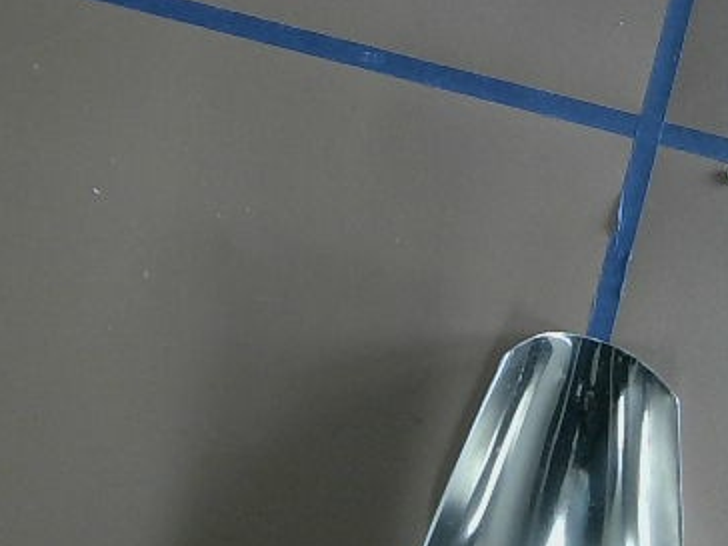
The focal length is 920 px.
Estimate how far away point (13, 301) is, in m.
0.374
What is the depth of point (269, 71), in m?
0.388
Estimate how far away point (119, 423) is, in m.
0.368
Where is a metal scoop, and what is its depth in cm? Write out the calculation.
Position in the image: (557, 533)
Edges: (449, 484), (679, 484)
Apparent span = 679 - 449 = 230 px
Actual span ≈ 8.8 cm
Distance = focal length × actual span / apparent span = 920 × 8.8 / 230 = 35.2 cm
